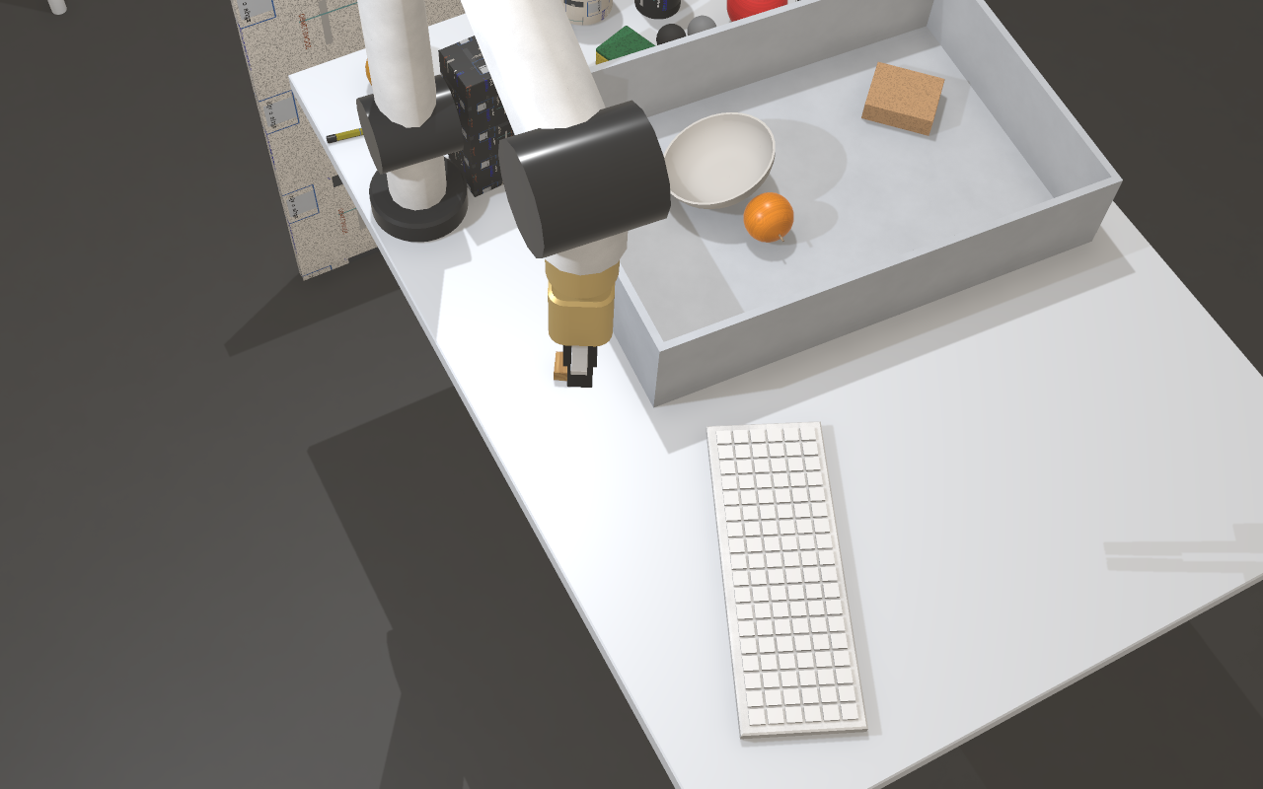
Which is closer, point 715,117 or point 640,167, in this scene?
point 640,167

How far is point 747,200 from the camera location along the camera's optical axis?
188.8cm

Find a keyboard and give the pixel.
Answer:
(783, 582)

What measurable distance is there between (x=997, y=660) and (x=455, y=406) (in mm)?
1180

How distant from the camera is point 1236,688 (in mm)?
2335

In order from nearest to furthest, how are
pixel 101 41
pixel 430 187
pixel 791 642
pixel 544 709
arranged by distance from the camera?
pixel 791 642 < pixel 430 187 < pixel 544 709 < pixel 101 41

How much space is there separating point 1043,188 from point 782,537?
2.009 ft

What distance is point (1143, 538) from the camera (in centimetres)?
167.7

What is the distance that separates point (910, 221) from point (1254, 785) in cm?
105.3

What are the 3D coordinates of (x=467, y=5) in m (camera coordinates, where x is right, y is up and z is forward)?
(-0.120, 0.284, 1.111)

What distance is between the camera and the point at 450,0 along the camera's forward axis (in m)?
2.273

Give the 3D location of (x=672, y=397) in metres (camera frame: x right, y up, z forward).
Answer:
(0.047, -0.004, 1.736)

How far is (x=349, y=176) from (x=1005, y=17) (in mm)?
1660

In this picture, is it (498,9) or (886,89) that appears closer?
(498,9)

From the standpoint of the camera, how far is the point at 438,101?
1.703m

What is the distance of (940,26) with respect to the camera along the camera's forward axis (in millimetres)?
2018

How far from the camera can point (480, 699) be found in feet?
7.466

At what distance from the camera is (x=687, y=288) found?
181.8cm
